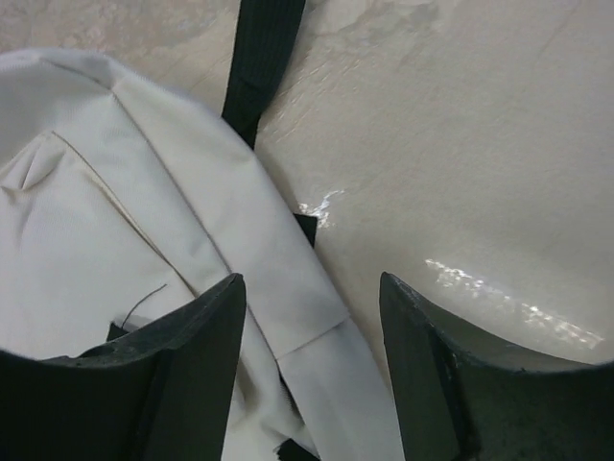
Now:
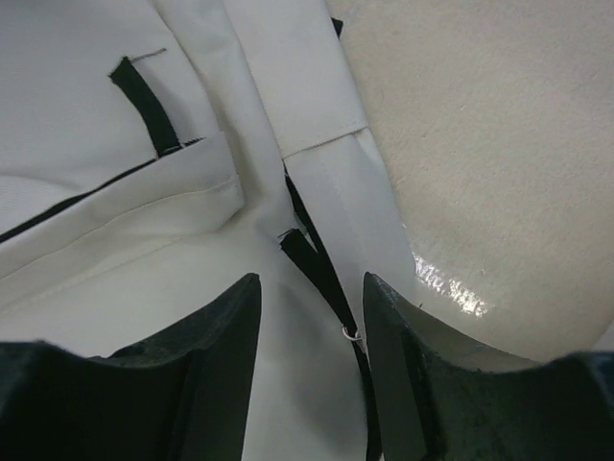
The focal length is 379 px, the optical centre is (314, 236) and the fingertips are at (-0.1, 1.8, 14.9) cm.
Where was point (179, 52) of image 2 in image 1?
[180, 283]
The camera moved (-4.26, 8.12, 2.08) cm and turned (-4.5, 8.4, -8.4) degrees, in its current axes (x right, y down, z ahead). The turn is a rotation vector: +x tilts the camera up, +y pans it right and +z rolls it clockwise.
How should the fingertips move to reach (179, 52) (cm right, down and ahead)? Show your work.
In image 1: (180, 283)
Lens distortion: small
Corrected for the turn = (180, 283) rotated by (4.5, -8.4, 8.4) degrees = (111, 230)
Parallax in y = 230 - 52 = 178 px
Pixels from centre = 230 - 236 = -6 px
Depth = (focal length · move down - pixels from centre · move ahead) / parallax = (379 · 8.12 - (-6) · 2.08) / 178 = (3077.48 - (-12.48)) / 178 = 3089.96 / 178 = 17.4 cm
Right of the camera ≈ -6.3 cm
Down from the camera ≈ -8.6 cm
Offset = (right, down, depth) - fingertips = (-6.3, -8.6, 17.4) - (-0.1, 1.8, 14.9) = (-6.2, -10.4, 2.5) cm
Is that point where the fingertips would close? no
